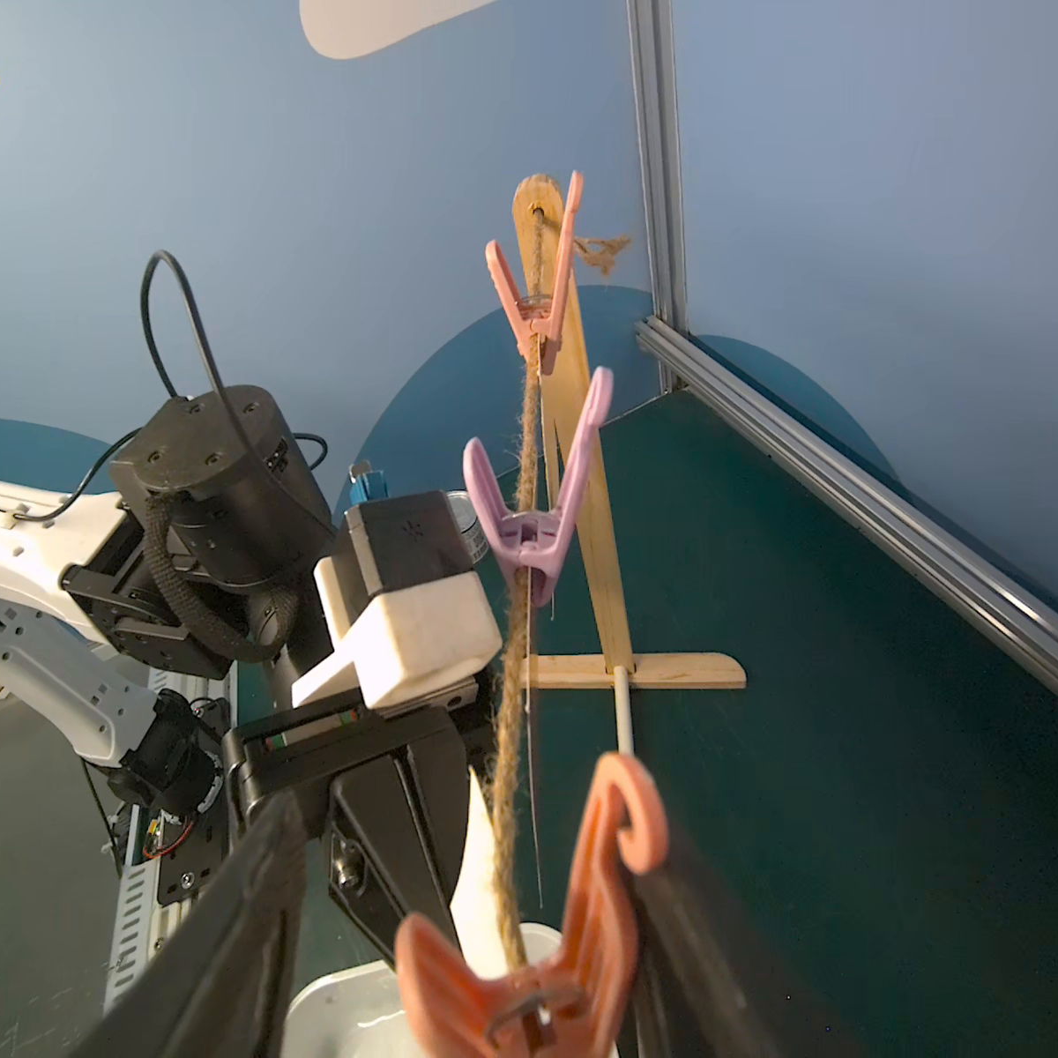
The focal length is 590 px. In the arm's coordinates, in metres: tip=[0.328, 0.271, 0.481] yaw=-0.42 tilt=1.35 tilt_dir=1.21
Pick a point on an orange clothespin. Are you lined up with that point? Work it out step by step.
Orange clothespin: at (570, 954)
Going straight down, the gripper lands: below the image
Gap right in the image ≈ 0.016 m
Gap up in the image ≈ -0.014 m (measured parallel to the ground, though from here the point appears above the landing spot)
Image right, in the arm's axes = (cos(yaw), sin(yaw)) = (cos(-0.42), sin(-0.42)) = (0.913, -0.408)
Image up, in the arm's axes = (-sin(yaw), cos(yaw)) = (0.408, 0.913)
Move = gap right × image right + gap up × image up = 0.016 × (0.913, -0.408) + (-0.014) × (0.408, 0.913) = (0.009, -0.019) m
New position = tip + move = (0.328, 0.271) + (0.009, -0.019) = (0.337, 0.252) m
Distance to move = √(0.009² + (-0.019)²) = 0.021 m
Lined up (within 0.02 m)? 0.021 ≥ 0.02, so no
